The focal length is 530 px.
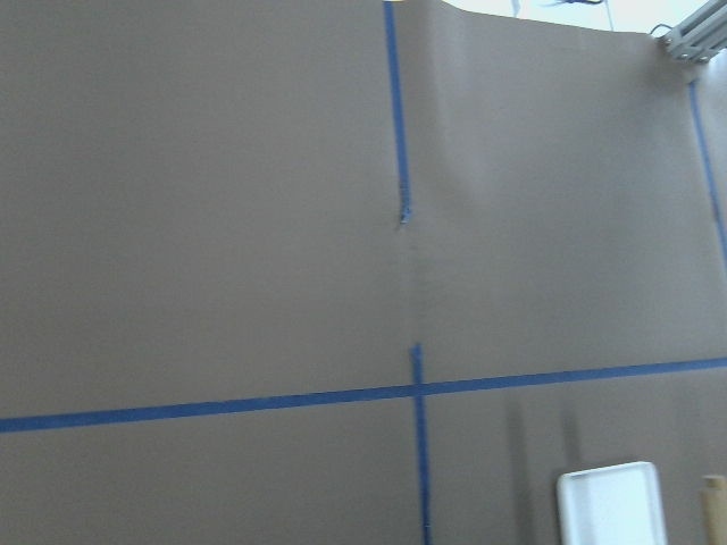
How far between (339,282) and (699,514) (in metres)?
0.430

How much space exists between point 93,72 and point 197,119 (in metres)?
0.091

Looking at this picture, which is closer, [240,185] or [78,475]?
[78,475]

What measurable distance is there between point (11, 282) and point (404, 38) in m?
0.424

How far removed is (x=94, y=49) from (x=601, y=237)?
0.520 m

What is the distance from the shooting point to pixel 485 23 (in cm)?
58.4

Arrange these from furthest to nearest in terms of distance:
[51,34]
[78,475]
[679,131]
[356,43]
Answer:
[679,131]
[356,43]
[51,34]
[78,475]

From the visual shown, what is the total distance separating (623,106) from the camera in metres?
0.616

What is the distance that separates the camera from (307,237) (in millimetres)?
467

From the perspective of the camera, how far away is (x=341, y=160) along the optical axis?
0.494m

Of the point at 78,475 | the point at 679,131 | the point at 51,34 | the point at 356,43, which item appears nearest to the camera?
the point at 78,475

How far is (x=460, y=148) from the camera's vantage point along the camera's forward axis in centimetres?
53.6

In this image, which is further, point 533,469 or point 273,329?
point 533,469

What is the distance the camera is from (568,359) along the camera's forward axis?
51.8cm

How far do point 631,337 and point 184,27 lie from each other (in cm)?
53.0

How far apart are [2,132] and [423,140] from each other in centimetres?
36.1

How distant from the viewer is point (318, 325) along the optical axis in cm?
45.2

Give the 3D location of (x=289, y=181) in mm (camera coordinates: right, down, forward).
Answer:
(-67, -85, 474)

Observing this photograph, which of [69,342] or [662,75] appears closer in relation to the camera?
[69,342]

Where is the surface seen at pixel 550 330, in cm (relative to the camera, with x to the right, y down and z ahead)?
(18.3, 5.4, 51.9)

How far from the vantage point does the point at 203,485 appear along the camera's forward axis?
0.399 m

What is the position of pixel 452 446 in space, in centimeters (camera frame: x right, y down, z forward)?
(7.8, 15.0, 46.3)

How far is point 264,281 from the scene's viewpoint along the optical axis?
0.447m
